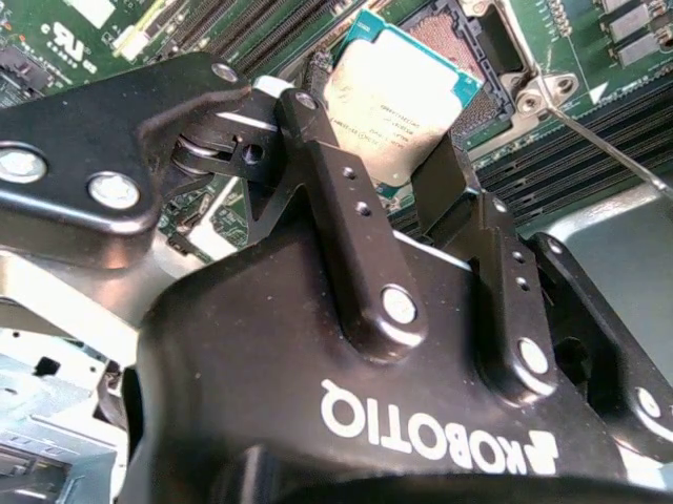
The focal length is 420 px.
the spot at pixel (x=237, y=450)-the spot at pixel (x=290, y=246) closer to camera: the spot at pixel (x=237, y=450)
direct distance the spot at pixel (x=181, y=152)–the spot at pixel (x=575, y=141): 15 centimeters
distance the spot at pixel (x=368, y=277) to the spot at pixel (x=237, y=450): 3 centimeters
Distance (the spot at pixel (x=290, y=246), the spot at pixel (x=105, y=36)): 13 centimeters
